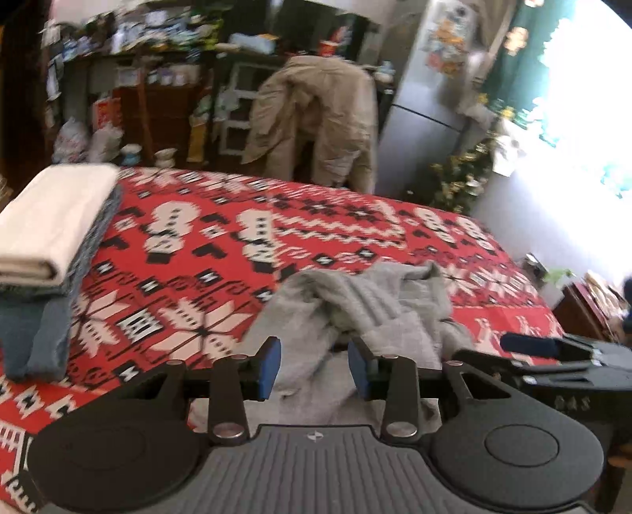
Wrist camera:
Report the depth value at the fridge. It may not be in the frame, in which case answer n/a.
approximately 140.8 cm
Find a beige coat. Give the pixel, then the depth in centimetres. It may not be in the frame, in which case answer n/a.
(316,123), 108.8 cm
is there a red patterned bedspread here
yes
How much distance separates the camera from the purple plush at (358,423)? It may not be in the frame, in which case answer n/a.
n/a
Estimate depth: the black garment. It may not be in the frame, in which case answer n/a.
n/a
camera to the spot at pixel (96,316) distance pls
approximately 22.9 cm
